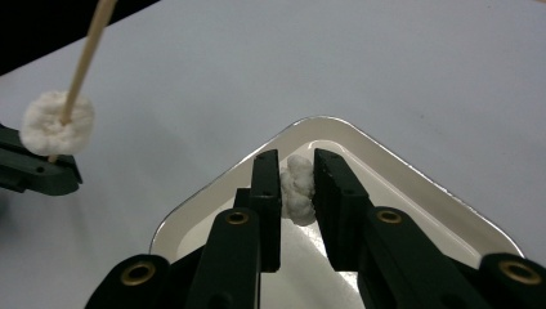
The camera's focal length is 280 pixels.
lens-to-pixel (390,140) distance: 7.6 inches
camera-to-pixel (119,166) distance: 8.9 inches
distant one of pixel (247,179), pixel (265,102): pixel (265,102)
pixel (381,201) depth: 6.5 inches
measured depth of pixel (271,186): 3.2 inches
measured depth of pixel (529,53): 8.4 inches
